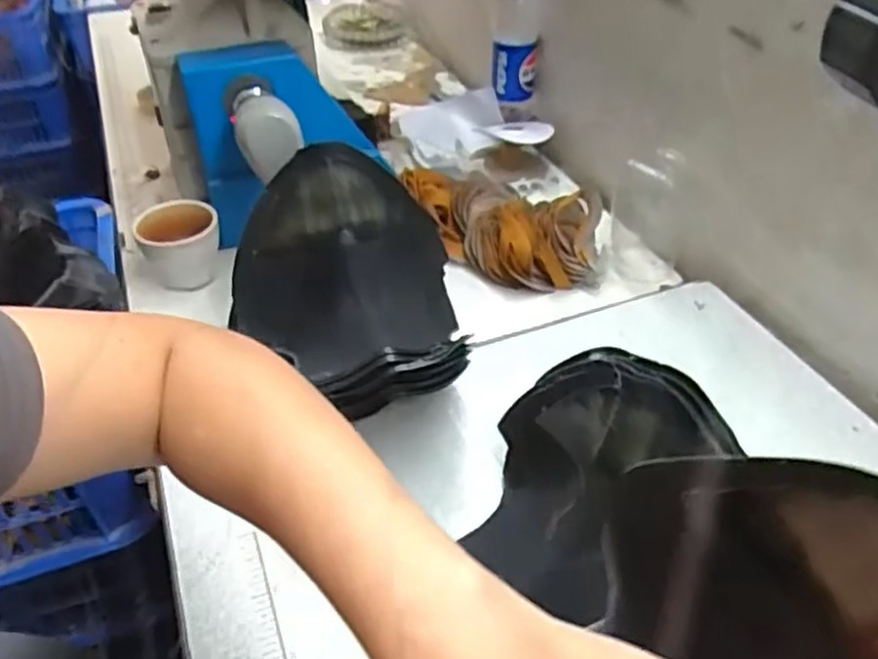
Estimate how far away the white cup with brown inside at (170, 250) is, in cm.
73.4
